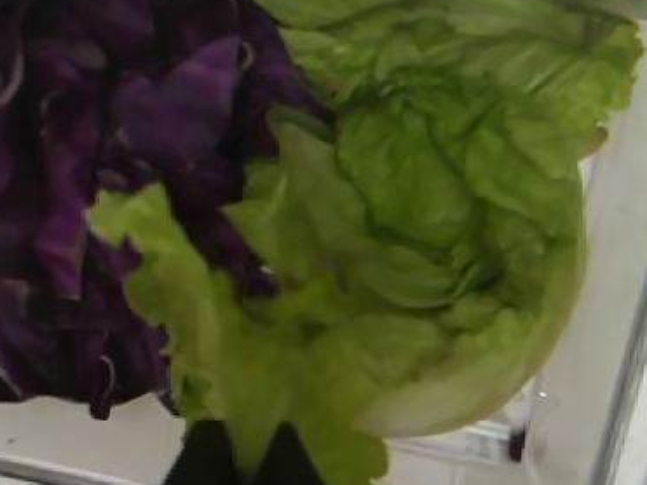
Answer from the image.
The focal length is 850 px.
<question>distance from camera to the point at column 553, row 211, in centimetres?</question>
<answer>Around 19.0 centimetres</answer>
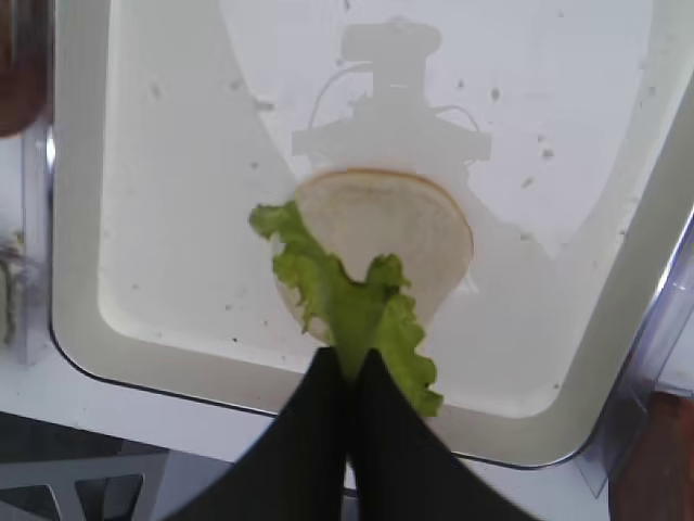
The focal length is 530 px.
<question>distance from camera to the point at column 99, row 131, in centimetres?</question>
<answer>Around 23.4 centimetres</answer>
